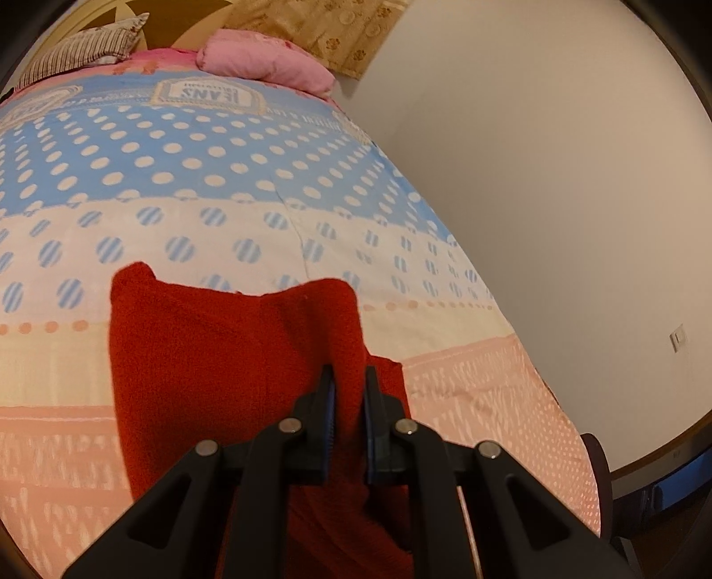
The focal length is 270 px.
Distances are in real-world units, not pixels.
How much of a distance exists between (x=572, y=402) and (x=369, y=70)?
6.979 ft

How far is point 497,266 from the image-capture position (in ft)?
3.917

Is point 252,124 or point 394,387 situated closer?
point 394,387

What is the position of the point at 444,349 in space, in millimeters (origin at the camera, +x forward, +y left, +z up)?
(323, -121, -55)

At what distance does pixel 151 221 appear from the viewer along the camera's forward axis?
215 mm

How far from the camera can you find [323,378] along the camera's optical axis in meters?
0.099

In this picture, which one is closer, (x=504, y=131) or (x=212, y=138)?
(x=212, y=138)

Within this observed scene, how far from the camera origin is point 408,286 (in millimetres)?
361

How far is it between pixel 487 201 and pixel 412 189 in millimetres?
814

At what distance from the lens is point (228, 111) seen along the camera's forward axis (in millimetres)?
442

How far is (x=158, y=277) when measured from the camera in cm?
19.7

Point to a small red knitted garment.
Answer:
[214,356]

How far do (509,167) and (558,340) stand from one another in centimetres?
84.1

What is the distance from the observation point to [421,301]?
0.356 meters

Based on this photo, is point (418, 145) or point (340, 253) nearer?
point (340, 253)

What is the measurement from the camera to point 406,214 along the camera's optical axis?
49.8 centimetres

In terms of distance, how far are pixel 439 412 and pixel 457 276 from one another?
11.00 inches

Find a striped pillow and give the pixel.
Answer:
[89,49]

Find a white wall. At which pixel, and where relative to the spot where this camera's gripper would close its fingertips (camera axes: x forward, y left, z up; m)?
(556, 178), offset (0.700, -0.907, 0.582)

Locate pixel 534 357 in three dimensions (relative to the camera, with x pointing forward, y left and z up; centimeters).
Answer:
(106.8, -89.3, -25.1)
